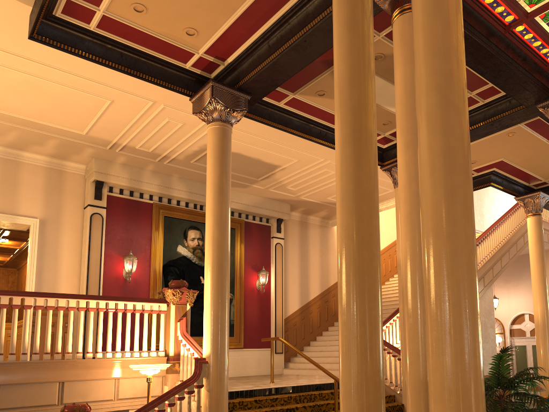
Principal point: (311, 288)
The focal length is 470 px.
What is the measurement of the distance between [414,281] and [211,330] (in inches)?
124

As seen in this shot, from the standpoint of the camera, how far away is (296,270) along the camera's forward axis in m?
14.0

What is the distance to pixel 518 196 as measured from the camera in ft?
38.6

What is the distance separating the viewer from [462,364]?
9.40 ft

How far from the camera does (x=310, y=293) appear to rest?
14.3m

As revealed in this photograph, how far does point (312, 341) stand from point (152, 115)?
7949 mm

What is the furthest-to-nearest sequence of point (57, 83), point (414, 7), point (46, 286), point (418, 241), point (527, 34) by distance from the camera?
point (46, 286), point (57, 83), point (527, 34), point (418, 241), point (414, 7)

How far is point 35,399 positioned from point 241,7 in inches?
215

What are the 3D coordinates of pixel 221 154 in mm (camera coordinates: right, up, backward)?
(-1293, 1899, -6595)

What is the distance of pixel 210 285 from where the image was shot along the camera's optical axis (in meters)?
6.34

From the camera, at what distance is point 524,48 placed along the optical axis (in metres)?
6.34

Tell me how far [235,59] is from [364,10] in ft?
10.3

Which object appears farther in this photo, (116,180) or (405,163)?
(116,180)

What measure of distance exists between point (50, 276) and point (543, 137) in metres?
10.3

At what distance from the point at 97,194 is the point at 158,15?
540 centimetres

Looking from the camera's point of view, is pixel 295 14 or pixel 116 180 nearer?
pixel 295 14

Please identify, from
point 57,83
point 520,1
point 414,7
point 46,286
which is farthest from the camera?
point 46,286

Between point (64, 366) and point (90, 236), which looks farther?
point (90, 236)

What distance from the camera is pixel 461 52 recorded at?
318 centimetres

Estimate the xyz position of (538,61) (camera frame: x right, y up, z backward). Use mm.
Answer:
(3190, 3231, -6634)

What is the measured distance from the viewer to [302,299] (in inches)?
552

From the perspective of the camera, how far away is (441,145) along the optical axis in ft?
10.1

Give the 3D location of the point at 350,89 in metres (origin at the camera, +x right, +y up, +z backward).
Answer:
(0.30, 1.62, -3.78)
